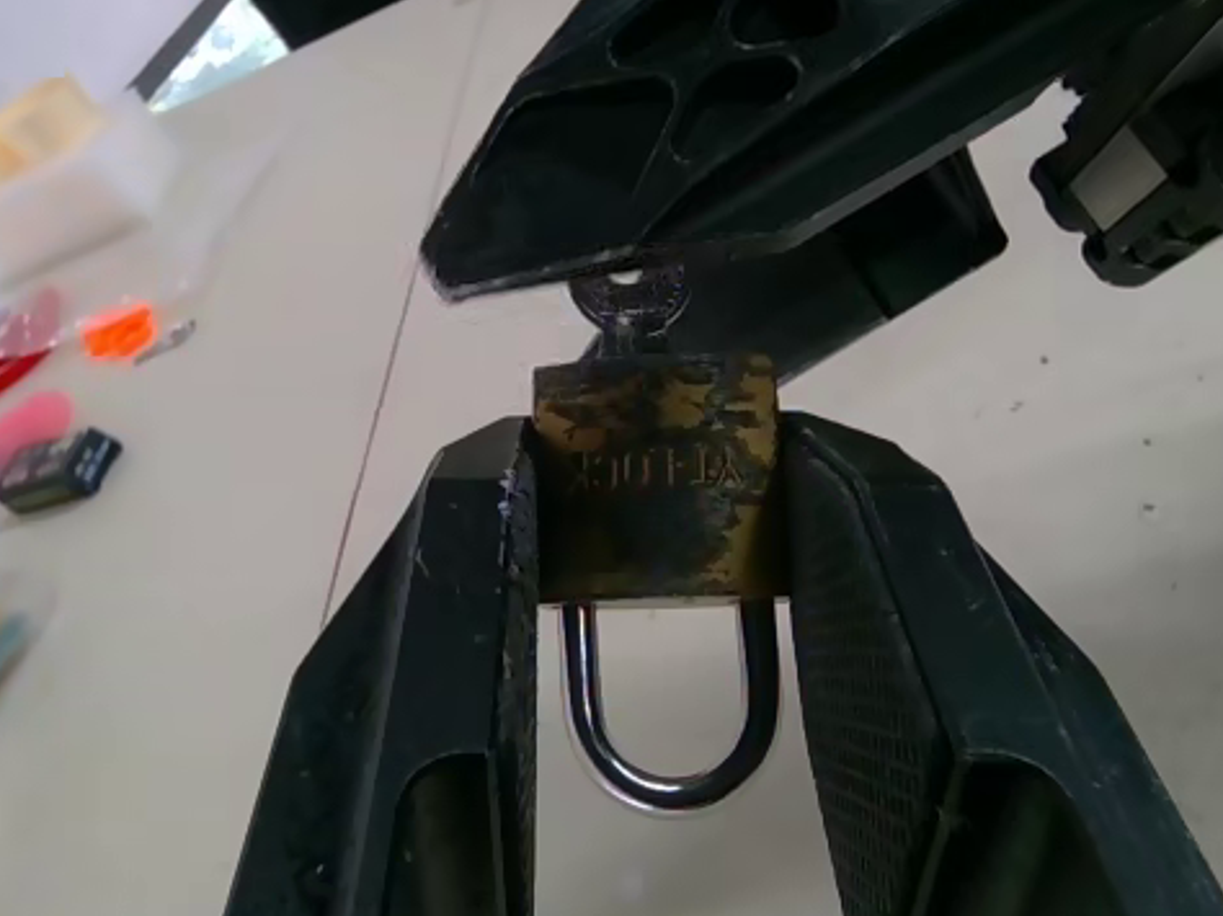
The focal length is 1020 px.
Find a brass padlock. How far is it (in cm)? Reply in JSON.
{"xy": [659, 442], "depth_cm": 9.4}
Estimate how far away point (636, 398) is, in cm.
9.4
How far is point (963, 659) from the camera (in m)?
0.063
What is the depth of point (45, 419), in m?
0.451
